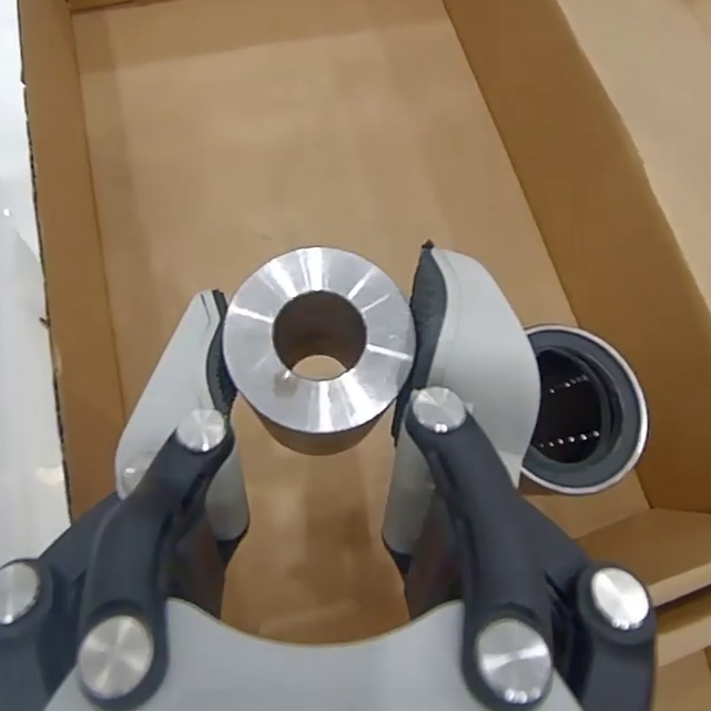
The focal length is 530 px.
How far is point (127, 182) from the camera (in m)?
0.245
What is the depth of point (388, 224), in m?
0.249
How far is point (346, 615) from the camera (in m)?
0.195
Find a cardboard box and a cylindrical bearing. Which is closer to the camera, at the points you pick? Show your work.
Cardboard box: at (527, 60), depth ≈ 24.2 cm
Cylindrical bearing: at (364, 313), depth ≈ 11.1 cm
Comparison: 11.1 < 24.2
Closer: cylindrical bearing
